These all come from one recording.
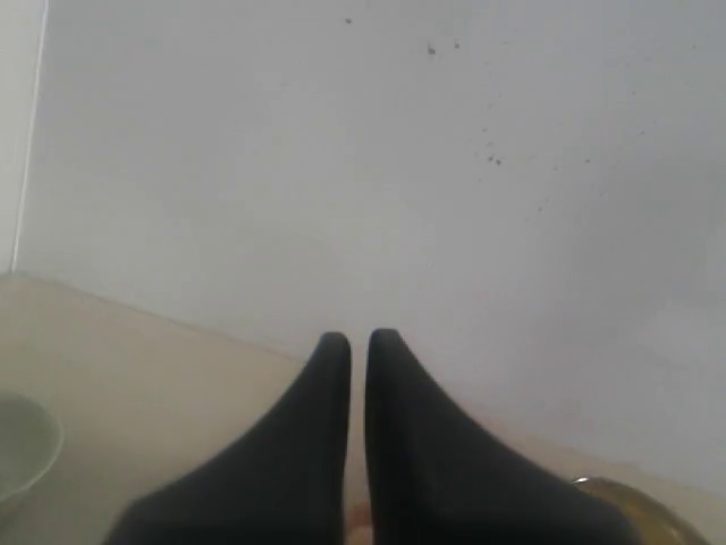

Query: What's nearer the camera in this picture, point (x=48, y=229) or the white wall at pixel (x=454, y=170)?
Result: the white wall at pixel (x=454, y=170)
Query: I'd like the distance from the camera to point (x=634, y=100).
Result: 569 millimeters
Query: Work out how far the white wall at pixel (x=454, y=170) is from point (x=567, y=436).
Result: 363 millimeters
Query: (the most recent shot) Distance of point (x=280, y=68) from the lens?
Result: 610 millimeters
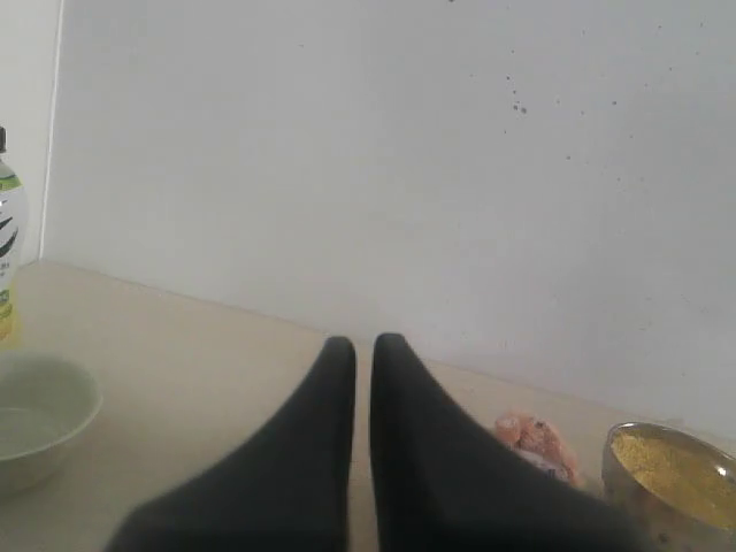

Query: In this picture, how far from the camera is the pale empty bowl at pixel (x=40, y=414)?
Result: 440 millimeters
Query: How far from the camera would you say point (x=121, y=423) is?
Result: 471 millimeters
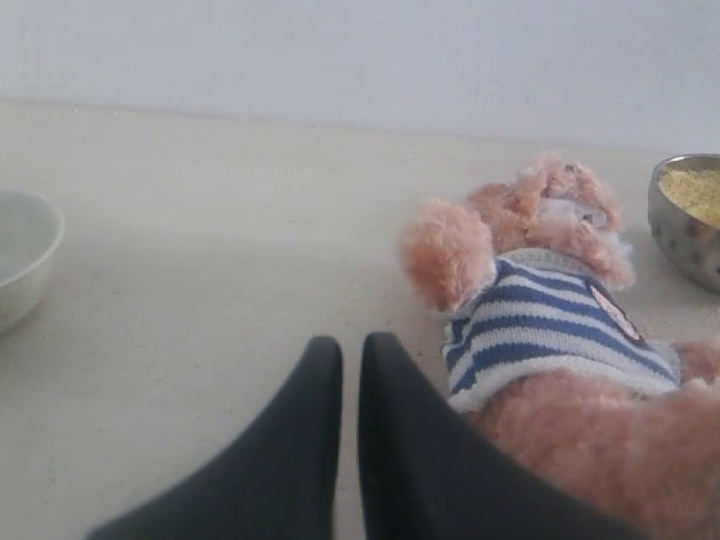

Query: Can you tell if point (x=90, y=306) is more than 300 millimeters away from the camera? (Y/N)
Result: Y
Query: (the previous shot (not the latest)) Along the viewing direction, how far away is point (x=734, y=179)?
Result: 595 millimeters
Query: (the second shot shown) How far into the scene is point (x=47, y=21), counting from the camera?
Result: 637 millimeters
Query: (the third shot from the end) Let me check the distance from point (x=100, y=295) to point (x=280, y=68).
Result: 380 millimeters
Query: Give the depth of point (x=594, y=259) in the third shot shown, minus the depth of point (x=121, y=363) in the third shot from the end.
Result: -251 millimeters
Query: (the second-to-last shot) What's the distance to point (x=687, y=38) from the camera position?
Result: 563 millimeters
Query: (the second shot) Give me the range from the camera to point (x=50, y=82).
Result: 668 millimeters
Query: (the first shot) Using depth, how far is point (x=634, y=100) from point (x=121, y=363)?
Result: 603 millimeters
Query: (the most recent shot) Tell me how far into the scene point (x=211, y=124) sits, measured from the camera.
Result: 674 millimeters
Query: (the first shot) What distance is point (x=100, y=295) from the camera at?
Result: 732 millimeters
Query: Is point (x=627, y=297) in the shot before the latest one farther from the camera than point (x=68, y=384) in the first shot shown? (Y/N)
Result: Y
